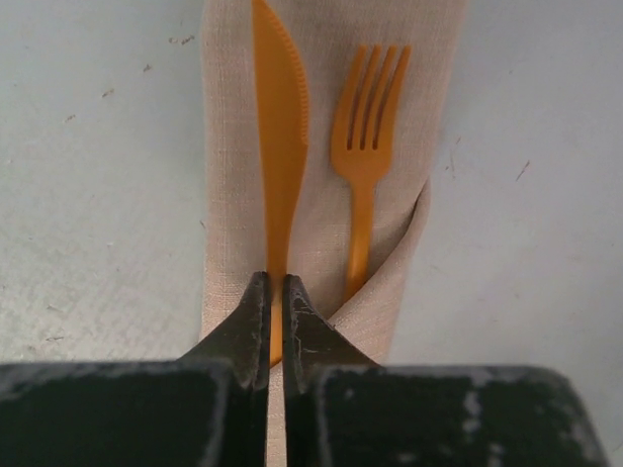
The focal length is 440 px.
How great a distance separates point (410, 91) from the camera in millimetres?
157

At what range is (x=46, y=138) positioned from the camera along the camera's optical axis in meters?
0.136

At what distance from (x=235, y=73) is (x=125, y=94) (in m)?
0.037

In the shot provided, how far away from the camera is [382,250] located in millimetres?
180

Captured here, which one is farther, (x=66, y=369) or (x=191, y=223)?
(x=191, y=223)

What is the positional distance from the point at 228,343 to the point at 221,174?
3.11 inches

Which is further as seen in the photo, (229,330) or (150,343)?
(150,343)

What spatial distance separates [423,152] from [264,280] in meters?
0.082

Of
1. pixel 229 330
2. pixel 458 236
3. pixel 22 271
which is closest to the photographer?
pixel 229 330

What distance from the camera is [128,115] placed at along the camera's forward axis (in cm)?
14.2

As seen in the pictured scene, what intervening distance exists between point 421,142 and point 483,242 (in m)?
0.070

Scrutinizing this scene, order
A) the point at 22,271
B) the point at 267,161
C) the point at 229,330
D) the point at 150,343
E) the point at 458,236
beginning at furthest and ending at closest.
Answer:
the point at 458,236
the point at 150,343
the point at 22,271
the point at 267,161
the point at 229,330

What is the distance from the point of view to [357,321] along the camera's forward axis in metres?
0.183

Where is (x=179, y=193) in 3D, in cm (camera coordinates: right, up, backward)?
(-4.9, 1.5, -15.7)

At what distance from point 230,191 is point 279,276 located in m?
0.037

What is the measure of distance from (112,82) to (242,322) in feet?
0.306

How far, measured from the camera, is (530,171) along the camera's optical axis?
204 mm

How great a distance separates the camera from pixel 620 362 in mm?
279

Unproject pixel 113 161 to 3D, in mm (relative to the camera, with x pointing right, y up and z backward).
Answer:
(-68, 25, -146)

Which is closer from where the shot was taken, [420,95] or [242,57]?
[242,57]

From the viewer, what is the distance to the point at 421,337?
0.219 metres

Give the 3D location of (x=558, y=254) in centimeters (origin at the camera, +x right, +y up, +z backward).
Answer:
(12.6, -1.1, -22.9)

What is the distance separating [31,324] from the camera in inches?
6.14
